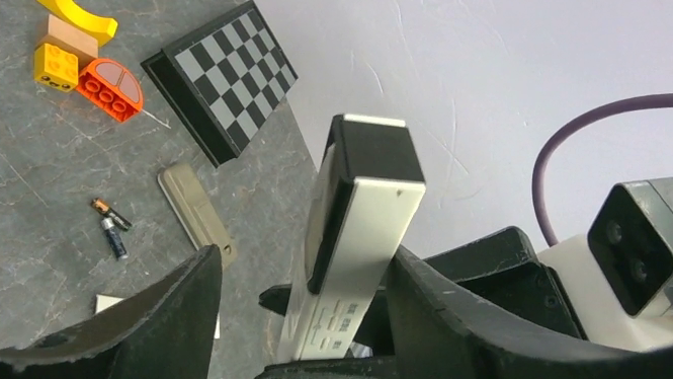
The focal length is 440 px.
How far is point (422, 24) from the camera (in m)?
0.752
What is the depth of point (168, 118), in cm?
53.4
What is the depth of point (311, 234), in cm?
14.0
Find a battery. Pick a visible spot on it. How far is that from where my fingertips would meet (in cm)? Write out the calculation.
Where the fingertips would meet: pixel (301, 252), depth ~ 14.9 cm
Battery: pixel (111, 232), depth ~ 40.6 cm
Ahead = object depth - fingertip depth = 40.6 - 14.9 = 25.7 cm
Right of the fingertips ~ -18.1 cm
Down from the fingertips ~ 1.4 cm
Distance = sqrt(ahead**2 + right**2 + down**2) = sqrt(25.7**2 + (-18.1)**2 + 1.4**2) = 31.5 cm
